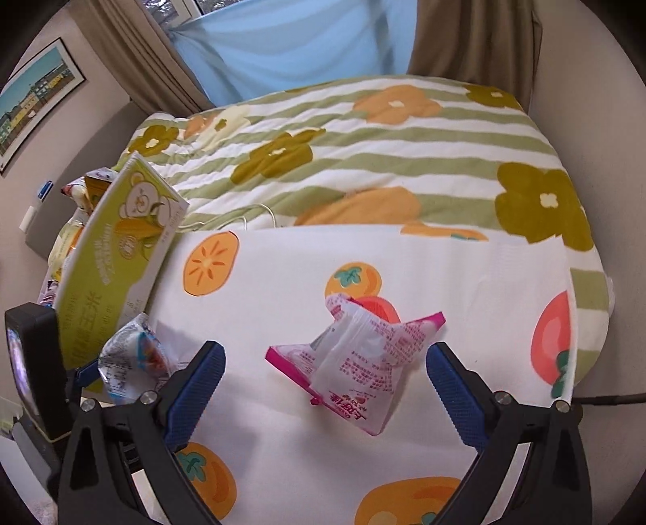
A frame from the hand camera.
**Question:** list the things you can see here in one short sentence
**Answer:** there's a pink and white packet, a fruit-print sheet, a green box with a cartoon bear, some other wrapped packets, a striped flowery blanket, curtains, a framed picture and a gripper.

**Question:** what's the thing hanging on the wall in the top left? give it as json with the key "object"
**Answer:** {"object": "framed picture"}

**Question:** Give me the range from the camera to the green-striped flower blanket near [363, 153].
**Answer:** 58.5 cm.

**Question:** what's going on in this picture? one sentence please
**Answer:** a black gripper with blue pads is reaching over a fruit-print sheet at the end of a bed, with its open jaws on either side of a small packet.

